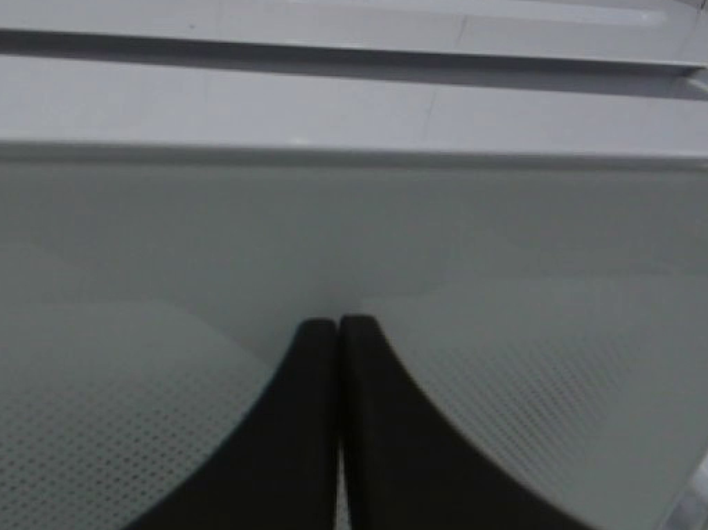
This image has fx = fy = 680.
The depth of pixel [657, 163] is 12.7 centimeters.
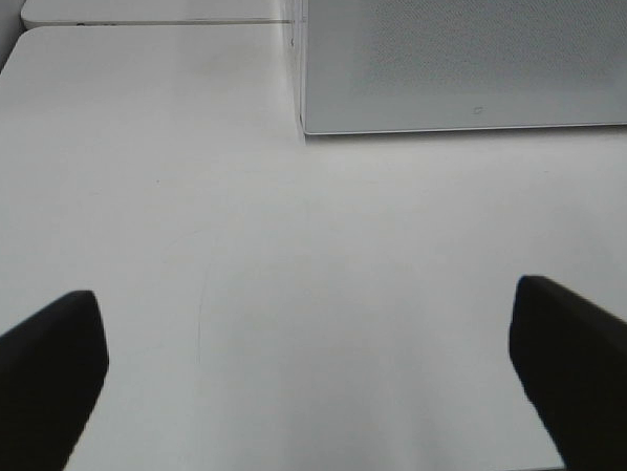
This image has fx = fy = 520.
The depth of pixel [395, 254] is 45.2 centimeters.
